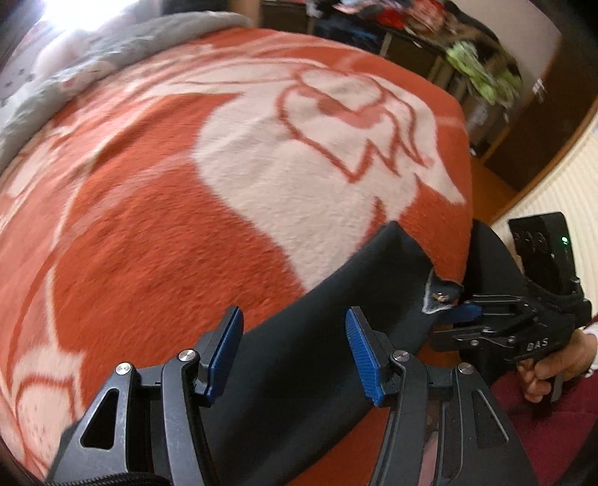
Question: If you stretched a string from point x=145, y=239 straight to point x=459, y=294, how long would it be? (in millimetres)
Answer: Approximately 339 millimetres

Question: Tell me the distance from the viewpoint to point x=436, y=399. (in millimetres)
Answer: Approximately 61 millimetres

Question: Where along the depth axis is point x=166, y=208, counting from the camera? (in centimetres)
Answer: Approximately 23.6 centimetres

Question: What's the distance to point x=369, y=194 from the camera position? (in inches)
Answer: Approximately 10.2 inches

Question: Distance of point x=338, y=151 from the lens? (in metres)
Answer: Approximately 0.291 metres

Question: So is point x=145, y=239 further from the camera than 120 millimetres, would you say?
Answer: Yes

